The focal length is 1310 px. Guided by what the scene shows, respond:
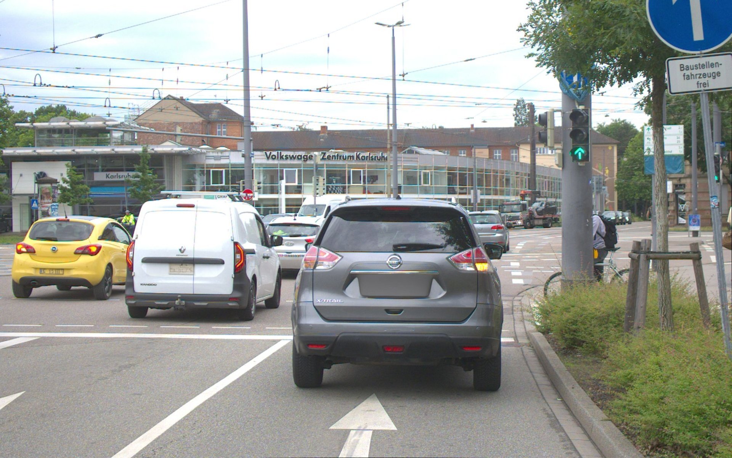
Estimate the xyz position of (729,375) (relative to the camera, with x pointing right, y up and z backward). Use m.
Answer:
(2.09, -0.86, -7.47)

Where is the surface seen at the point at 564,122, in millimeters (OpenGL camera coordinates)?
(3077, 1540, -19976)

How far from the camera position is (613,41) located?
1096 centimetres

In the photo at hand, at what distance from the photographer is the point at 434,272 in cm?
1037

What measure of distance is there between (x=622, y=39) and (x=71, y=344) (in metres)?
7.71

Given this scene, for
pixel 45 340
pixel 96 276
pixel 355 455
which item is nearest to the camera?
pixel 355 455

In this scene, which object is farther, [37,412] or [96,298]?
[96,298]

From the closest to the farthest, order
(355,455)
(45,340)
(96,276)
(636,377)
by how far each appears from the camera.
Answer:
(355,455), (636,377), (45,340), (96,276)

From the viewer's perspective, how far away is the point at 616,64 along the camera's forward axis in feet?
37.4

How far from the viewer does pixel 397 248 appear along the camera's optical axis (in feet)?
34.2

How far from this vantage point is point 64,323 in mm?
17999

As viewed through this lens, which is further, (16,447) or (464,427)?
(464,427)

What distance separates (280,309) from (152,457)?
1292 cm

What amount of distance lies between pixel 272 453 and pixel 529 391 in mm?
3859

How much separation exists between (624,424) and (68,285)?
1535 centimetres

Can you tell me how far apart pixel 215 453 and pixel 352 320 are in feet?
7.86

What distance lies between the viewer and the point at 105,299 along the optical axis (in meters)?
22.7

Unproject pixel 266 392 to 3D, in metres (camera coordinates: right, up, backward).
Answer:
(-0.84, -1.45, -11.34)

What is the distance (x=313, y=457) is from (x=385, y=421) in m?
1.62

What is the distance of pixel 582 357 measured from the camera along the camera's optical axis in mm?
13781

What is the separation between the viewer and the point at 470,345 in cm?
1039

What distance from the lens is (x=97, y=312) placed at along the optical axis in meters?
20.2
